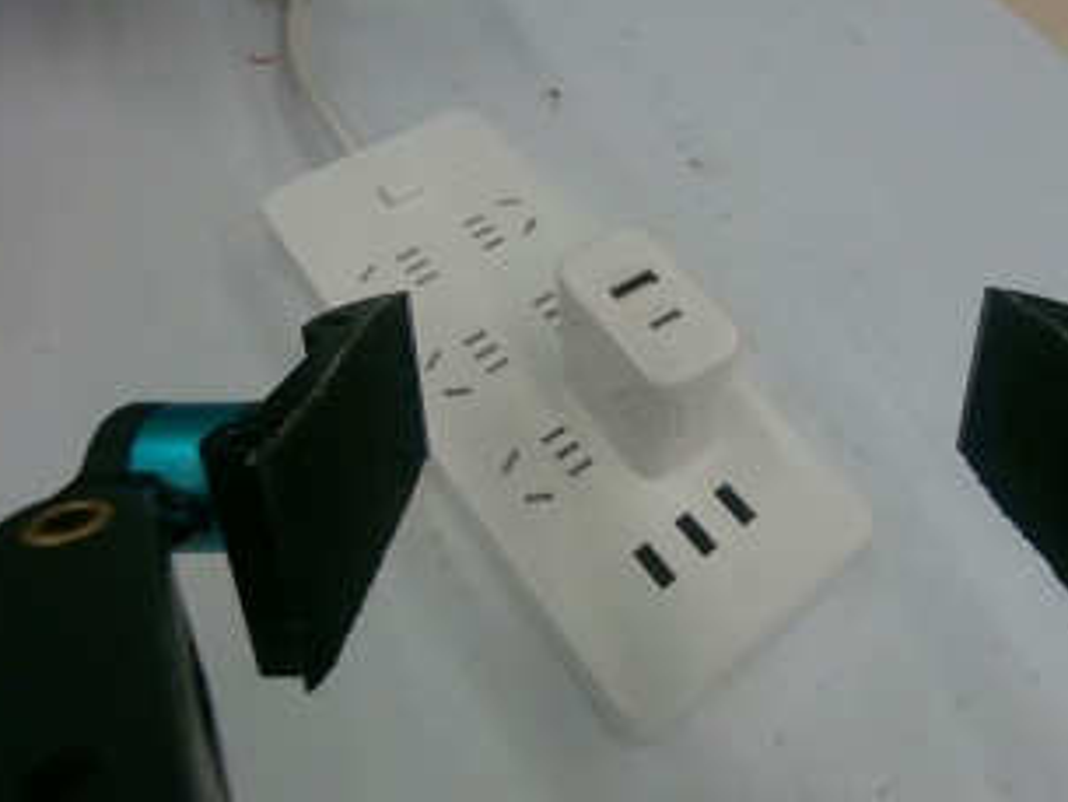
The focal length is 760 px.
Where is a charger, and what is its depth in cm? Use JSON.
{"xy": [653, 372], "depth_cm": 17.1}
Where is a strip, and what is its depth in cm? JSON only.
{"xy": [593, 488], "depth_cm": 20.6}
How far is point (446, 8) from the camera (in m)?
0.365
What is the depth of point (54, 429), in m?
0.239
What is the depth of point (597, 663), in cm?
18.2
